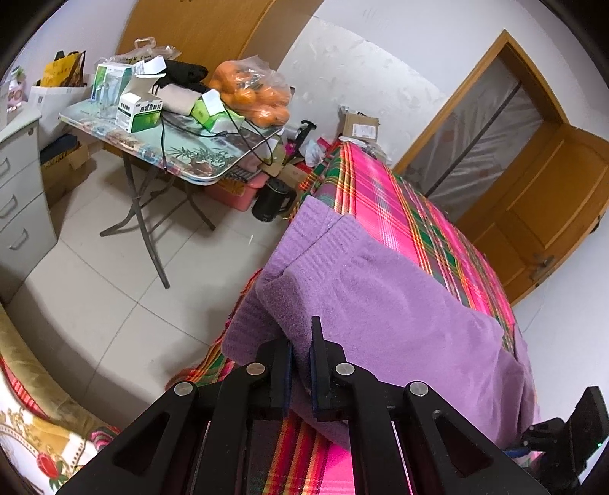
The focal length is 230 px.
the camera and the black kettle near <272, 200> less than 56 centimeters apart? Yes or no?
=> no
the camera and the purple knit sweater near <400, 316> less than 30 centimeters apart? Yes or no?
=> yes
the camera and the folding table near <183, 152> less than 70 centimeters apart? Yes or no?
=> yes
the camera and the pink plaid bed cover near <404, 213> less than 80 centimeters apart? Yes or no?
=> yes
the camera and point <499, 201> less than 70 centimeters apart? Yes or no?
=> no
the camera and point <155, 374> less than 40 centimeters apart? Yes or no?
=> no
